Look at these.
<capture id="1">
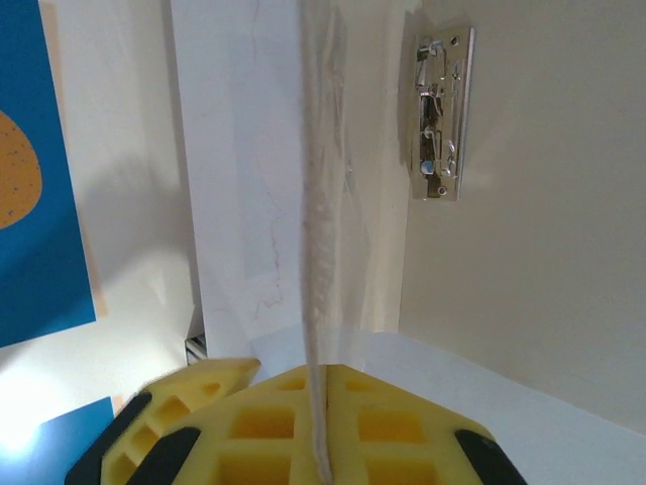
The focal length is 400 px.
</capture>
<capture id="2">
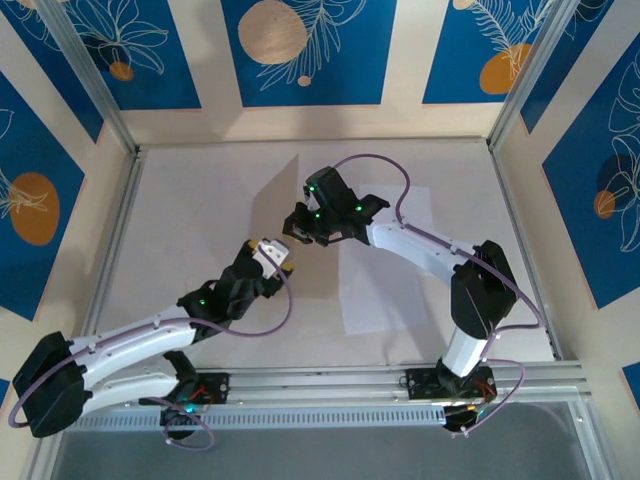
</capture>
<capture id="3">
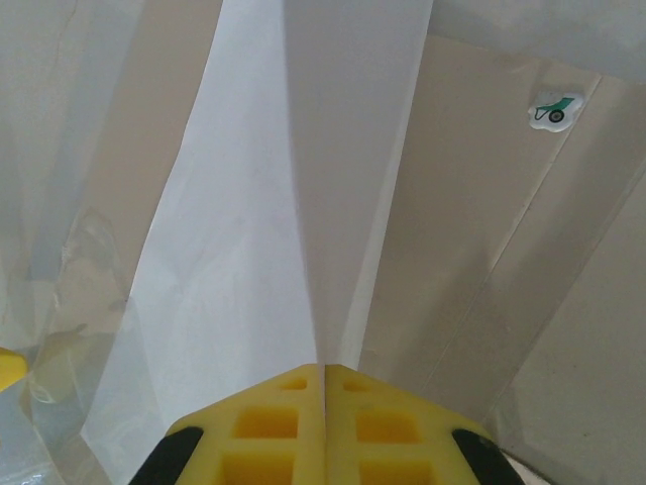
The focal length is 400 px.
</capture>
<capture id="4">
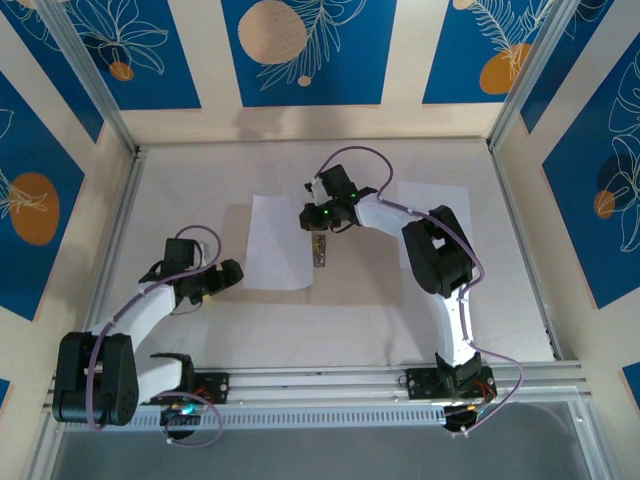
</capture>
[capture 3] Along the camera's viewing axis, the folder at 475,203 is 5 in out.
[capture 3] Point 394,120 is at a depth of 5 in.
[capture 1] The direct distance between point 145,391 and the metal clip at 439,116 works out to 9 in.
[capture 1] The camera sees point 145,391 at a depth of 6 in.
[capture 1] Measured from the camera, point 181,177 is 24 in away.
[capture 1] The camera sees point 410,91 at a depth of 10 in.
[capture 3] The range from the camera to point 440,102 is 5 in.
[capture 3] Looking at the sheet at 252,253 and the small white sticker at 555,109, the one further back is the sheet.
